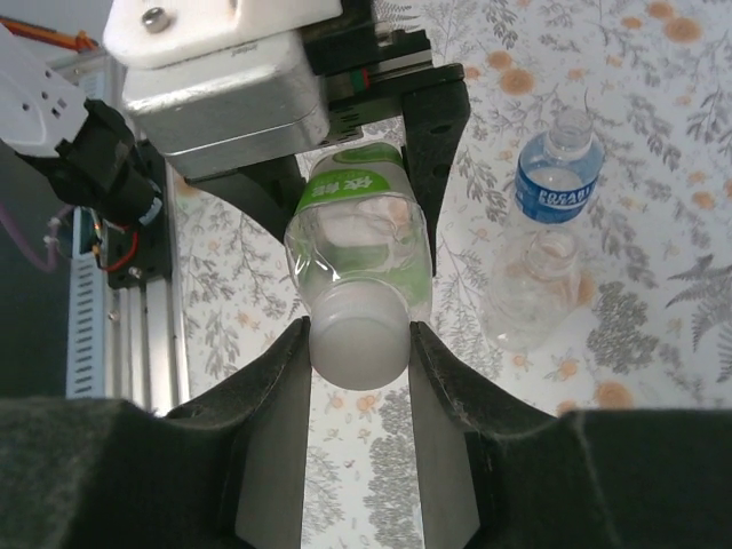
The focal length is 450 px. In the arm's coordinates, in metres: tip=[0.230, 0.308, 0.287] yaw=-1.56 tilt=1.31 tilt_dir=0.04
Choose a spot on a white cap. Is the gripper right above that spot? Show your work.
White cap: pixel (360, 333)
Spot straight below the gripper: (362, 330)
Gap right in the picture ≈ 0.000 m
Gap up in the picture ≈ -0.004 m
Picture right, in the arm's axes = (cos(yaw), sin(yaw)) = (cos(-1.56), sin(-1.56)) = (0.011, -1.000)
Picture up, in the arm's axes = (-sin(yaw), cos(yaw)) = (1.000, 0.011)
Move = gap right × picture right + gap up × picture up = 0.000 × (0.011, -1.000) + (-0.004) × (1.000, 0.011) = (-0.004, 0.000) m
Target = tip + move = (0.230, 0.308) + (-0.004, 0.000) = (0.226, 0.308) m
Length of the move = √((-0.004)² + 0.000²) = 0.004 m
Lined up (within 0.02 m)? 0.004 < 0.02, so yes
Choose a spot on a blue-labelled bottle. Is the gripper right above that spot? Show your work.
Blue-labelled bottle: pixel (555, 182)
Spot straight below the gripper: (362, 330)
Gap right in the picture ≈ 0.124 m
Gap up in the picture ≈ 0.158 m
Picture right, in the arm's axes = (cos(yaw), sin(yaw)) = (cos(-1.56), sin(-1.56)) = (0.011, -1.000)
Picture up, in the arm's axes = (-sin(yaw), cos(yaw)) = (1.000, 0.011)
Move = gap right × picture right + gap up × picture up = 0.124 × (0.011, -1.000) + 0.158 × (1.000, 0.011) = (0.159, -0.122) m
Target = tip + move = (0.230, 0.308) + (0.159, -0.122) = (0.389, 0.186) m
Length of the move = √(0.159² + (-0.122)²) = 0.200 m
Lined up (within 0.02 m)? 0.200 ≥ 0.02, so no
